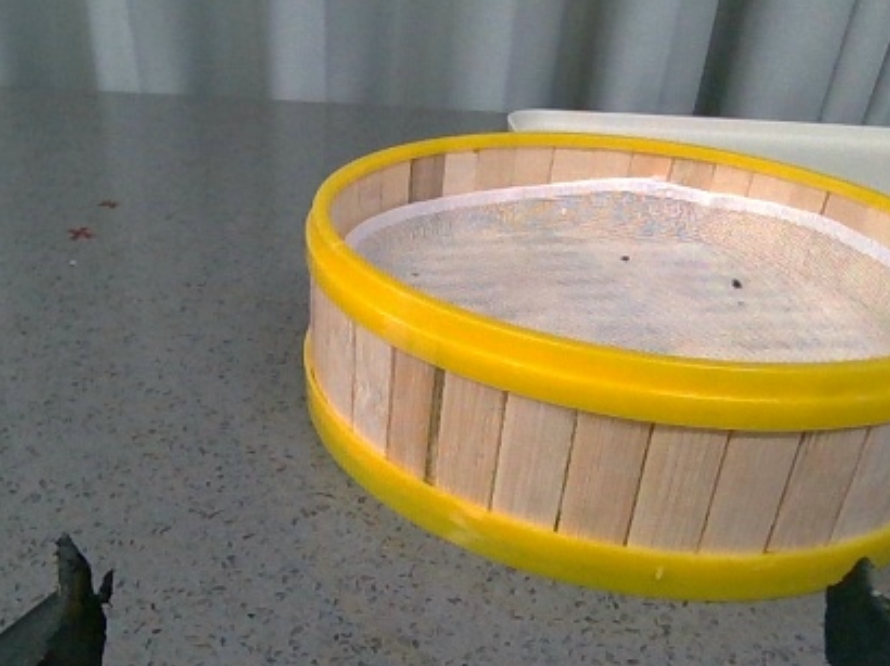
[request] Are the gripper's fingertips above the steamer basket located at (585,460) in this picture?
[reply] No.
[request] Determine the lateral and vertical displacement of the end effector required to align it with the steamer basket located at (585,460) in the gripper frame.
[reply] Right by 40 millimetres, then down by 40 millimetres.
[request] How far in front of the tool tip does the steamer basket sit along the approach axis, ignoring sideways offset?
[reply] 97 millimetres.
